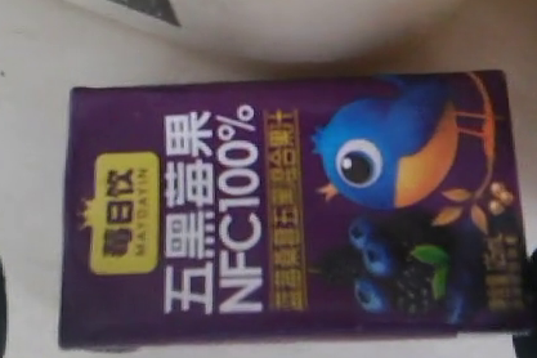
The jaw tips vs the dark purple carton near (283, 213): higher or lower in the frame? Lower
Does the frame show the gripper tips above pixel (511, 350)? Yep
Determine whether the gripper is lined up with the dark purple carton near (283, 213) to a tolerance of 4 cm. Yep
